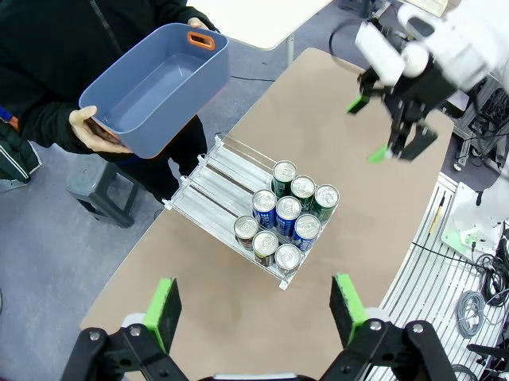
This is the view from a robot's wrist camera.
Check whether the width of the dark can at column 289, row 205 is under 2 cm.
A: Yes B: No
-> B: No
